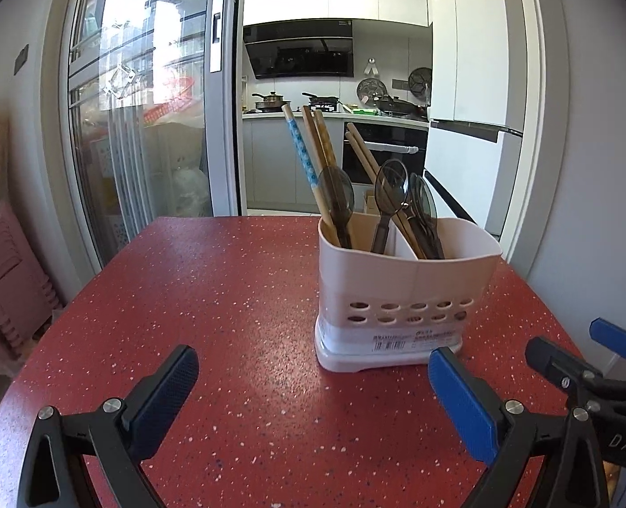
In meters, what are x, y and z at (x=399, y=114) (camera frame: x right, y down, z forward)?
(0.614, -1.002, 1.707)

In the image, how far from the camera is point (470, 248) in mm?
241

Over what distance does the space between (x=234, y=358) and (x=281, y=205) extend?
1.981 m

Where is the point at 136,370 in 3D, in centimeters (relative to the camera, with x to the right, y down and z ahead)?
(-18.6, 12.0, 22.5)

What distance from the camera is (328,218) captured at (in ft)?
0.740

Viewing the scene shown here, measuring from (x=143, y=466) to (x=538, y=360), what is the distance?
285mm

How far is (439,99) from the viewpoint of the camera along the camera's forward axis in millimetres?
1038

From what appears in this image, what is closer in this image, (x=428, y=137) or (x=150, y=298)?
(x=150, y=298)

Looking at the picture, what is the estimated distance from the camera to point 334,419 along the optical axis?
20.2cm

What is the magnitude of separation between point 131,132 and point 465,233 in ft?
2.629

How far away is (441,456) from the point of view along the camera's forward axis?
0.533 ft

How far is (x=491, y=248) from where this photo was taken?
0.210 m

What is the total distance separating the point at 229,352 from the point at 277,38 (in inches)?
95.89

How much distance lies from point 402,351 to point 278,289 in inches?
7.43

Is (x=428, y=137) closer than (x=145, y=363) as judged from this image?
No

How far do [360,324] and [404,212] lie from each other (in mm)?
110

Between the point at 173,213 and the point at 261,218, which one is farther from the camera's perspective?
the point at 173,213

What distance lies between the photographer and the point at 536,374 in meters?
0.221

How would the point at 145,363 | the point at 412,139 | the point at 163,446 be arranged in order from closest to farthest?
1. the point at 163,446
2. the point at 145,363
3. the point at 412,139

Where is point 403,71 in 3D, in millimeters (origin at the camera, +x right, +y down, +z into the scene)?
(773, -1575, 1882)

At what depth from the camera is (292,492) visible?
0.466ft

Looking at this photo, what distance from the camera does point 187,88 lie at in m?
0.514

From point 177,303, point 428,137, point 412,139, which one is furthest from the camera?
point 412,139
